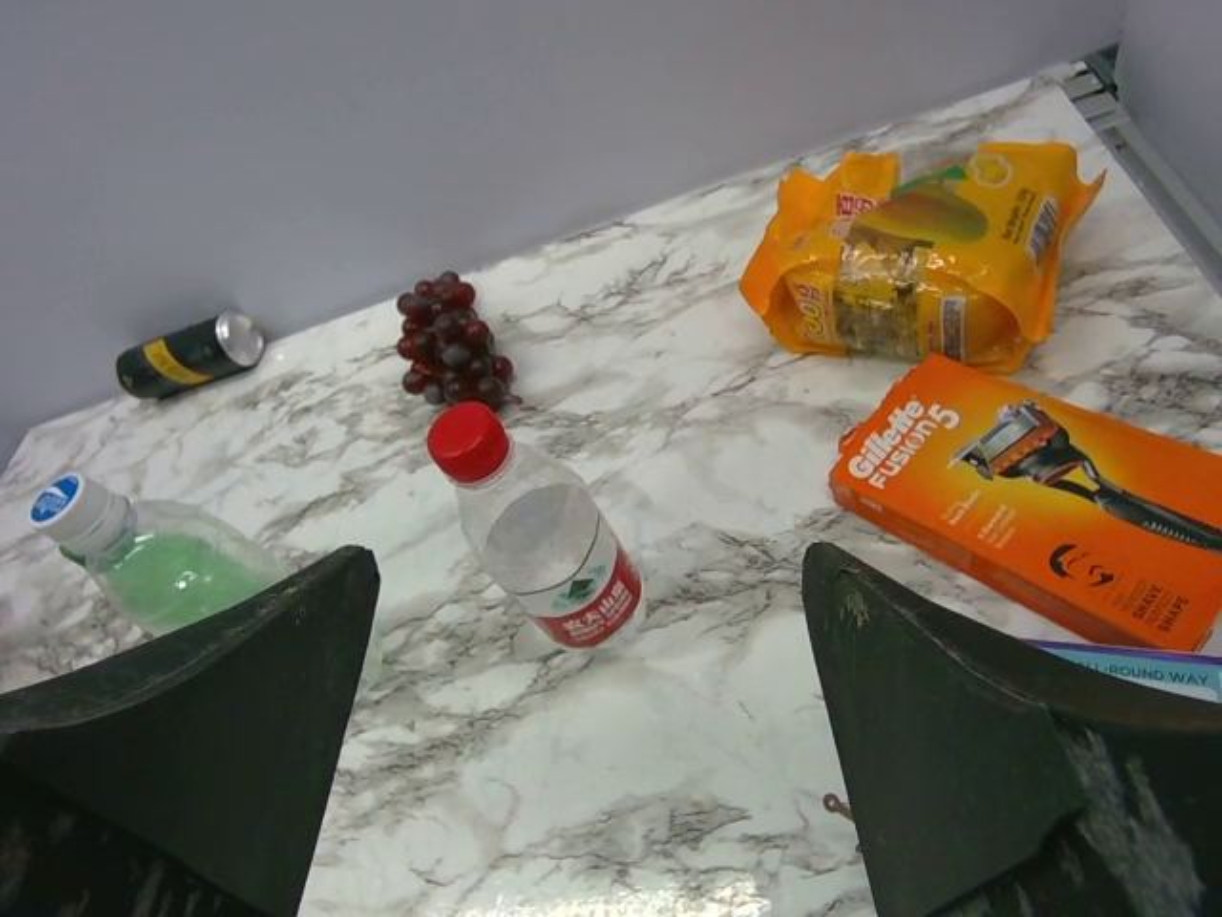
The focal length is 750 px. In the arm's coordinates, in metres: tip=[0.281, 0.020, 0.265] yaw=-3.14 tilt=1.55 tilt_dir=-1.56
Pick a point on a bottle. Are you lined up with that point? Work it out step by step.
Bottle: pixel (537, 530)
Spot straight below the gripper: (816, 837)
Error right in the image ≈ -0.085 m
Error up in the image ≈ 0.112 m
Image right, in the arm's axes = (cos(yaw), sin(yaw)) = (cos(-3.14), sin(-3.14)) = (-1.000, -0.002)
Image up, in the arm's axes = (-sin(yaw), cos(yaw)) = (0.002, -1.000)
Move = error right × image right + error up × image up = -0.085 × (-1.000, -0.002) + 0.112 × (0.002, -1.000) = (0.085, -0.112) m
Goal = tip + move = (0.281, 0.020) + (0.085, -0.112) = (0.366, -0.092) m
Length of the move = √(0.085² + (-0.112)²) = 0.141 m
Lined up (within 0.02 m)? 0.141 ≥ 0.02, so no
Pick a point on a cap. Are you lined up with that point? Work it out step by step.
Cap: pixel (468, 440)
Spot straight below the gripper: (816, 837)
Error right in the image ≈ -0.087 m
Error up in the image ≈ 0.121 m
Image right, in the arm's axes = (cos(yaw), sin(yaw)) = (cos(-3.14), sin(-3.14)) = (-1.000, -0.002)
Image up, in the arm's axes = (-sin(yaw), cos(yaw)) = (0.002, -1.000)
Move = error right × image right + error up × image up = -0.087 × (-1.000, -0.002) + 0.121 × (0.002, -1.000) = (0.087, -0.121) m
Goal = tip + move = (0.281, 0.020) + (0.087, -0.121) = (0.368, -0.101) m
Length of the move = √(0.087² + (-0.121)²) = 0.149 m
Lined up (within 0.02 m)? 0.149 ≥ 0.02, so no
